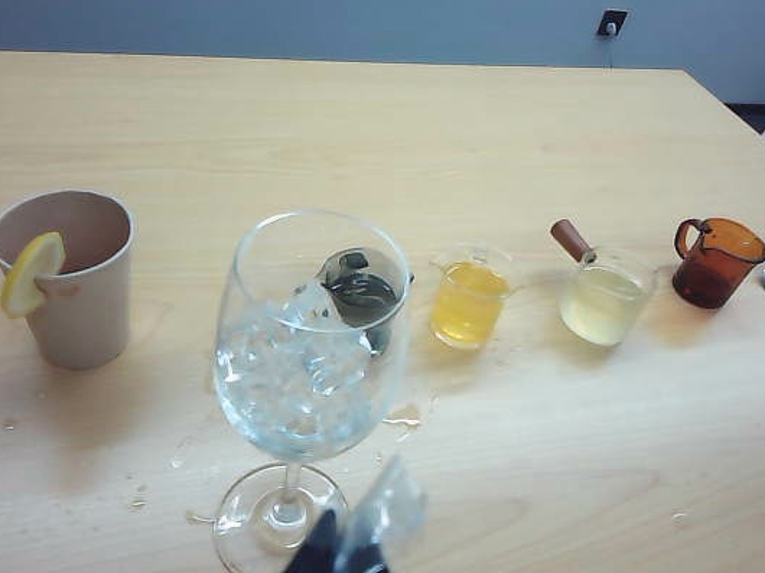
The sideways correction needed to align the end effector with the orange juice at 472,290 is 5.4 centimeters right.
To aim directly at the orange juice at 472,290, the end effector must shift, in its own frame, down.
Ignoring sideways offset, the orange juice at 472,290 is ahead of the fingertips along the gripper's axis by 34.8 centimeters.
